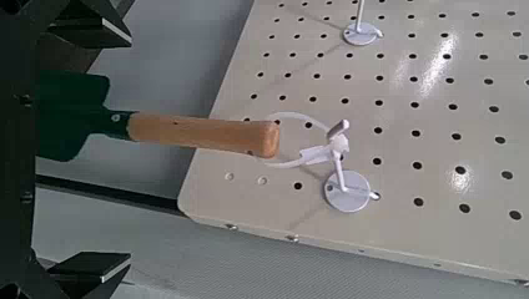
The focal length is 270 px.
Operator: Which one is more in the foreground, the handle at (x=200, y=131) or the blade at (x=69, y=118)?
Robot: handle
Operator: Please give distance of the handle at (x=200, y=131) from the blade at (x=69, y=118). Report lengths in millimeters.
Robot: 91
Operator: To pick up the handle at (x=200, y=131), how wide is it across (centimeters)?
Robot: 1.6
